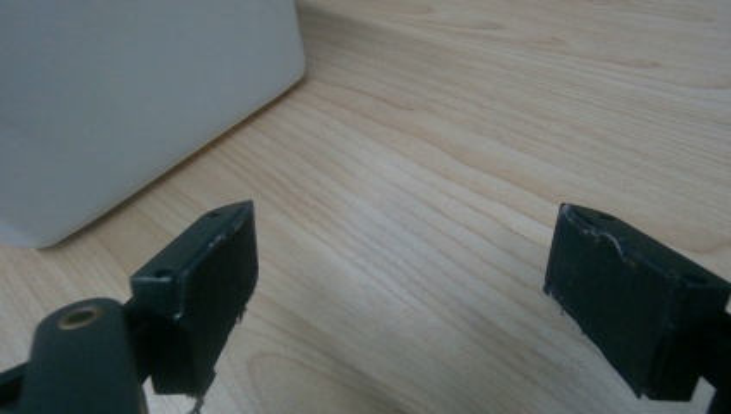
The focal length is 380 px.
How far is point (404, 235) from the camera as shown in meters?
0.143

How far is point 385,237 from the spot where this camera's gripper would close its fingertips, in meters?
0.031

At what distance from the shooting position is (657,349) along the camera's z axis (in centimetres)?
6.4

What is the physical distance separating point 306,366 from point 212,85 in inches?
4.88

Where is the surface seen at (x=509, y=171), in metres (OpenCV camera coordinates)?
(0.060, -0.015, 0.157)

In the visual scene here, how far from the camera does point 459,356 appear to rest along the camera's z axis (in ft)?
0.373

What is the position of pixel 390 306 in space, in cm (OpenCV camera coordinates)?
(0.9, 3.3, 12.6)

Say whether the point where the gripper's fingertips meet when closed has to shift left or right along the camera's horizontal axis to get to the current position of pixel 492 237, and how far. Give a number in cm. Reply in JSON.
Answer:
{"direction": "right", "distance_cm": 3.8}

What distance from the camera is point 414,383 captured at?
11.0 cm

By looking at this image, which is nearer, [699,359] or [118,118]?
[699,359]

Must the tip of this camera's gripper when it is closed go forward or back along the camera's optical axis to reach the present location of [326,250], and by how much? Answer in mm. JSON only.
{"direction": "forward", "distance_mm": 30}

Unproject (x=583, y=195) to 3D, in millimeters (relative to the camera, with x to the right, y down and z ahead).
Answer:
(85, -4, 146)

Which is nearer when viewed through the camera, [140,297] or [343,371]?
[140,297]

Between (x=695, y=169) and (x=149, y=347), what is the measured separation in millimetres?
192

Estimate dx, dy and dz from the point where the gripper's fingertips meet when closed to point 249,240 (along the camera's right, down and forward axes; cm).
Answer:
(-3.6, 0.2, -2.3)

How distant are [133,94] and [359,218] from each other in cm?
9.8

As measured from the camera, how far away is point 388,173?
163 millimetres

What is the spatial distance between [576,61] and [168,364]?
22.6 cm

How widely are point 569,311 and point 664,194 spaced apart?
3.60 inches

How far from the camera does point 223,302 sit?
0.076 meters

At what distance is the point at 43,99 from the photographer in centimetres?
12.2

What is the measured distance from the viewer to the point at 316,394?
111 millimetres

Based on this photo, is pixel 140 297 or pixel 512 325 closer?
pixel 140 297

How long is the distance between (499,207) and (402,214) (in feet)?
0.123

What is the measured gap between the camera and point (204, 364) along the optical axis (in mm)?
69

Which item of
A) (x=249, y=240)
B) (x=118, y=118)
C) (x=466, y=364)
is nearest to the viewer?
(x=249, y=240)

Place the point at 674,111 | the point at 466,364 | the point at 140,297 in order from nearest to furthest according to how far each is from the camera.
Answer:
the point at 140,297
the point at 466,364
the point at 674,111
